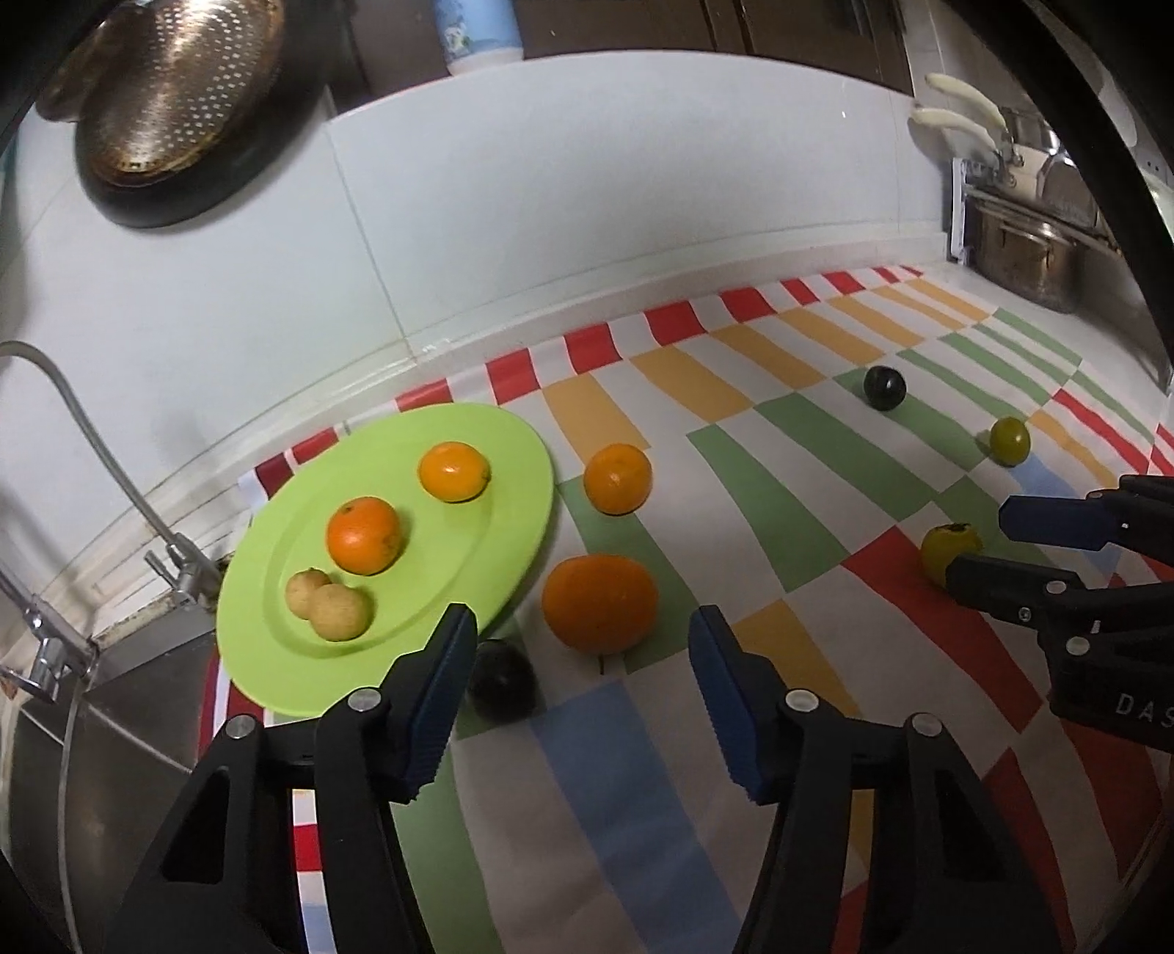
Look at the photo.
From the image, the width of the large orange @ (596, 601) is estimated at 3.9cm.
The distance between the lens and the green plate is 20.3cm.
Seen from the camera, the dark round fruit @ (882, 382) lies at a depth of 21.6cm.
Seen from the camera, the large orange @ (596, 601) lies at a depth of 14.3cm.
